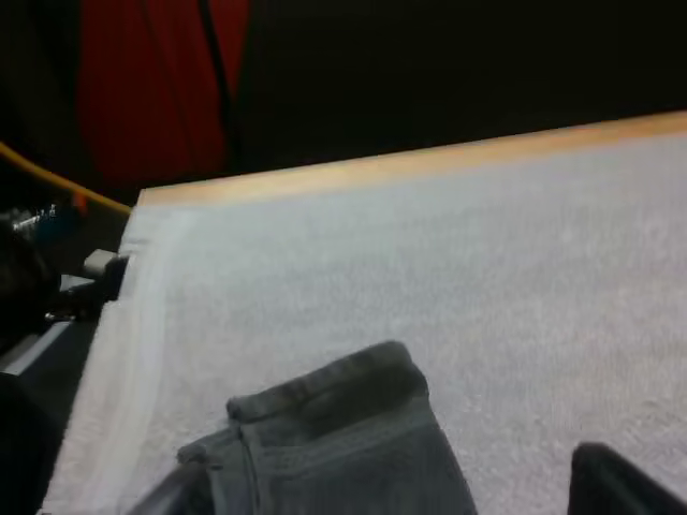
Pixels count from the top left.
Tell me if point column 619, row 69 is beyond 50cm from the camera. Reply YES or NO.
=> YES
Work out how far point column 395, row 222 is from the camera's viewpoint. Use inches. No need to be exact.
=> About 24in
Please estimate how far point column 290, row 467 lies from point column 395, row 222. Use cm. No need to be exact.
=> About 26cm
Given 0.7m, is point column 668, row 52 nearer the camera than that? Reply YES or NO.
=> NO
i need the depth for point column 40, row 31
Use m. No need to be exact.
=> About 1.17m
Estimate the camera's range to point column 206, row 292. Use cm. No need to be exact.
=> About 57cm
